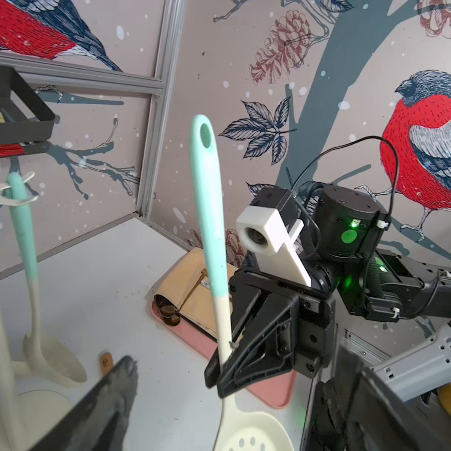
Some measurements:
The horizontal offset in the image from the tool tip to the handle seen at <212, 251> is 1.6 cm left.
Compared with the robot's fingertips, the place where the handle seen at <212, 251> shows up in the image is higher.
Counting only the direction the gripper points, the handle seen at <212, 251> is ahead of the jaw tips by 7.4 cm.
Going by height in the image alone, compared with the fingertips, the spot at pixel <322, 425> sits lower.
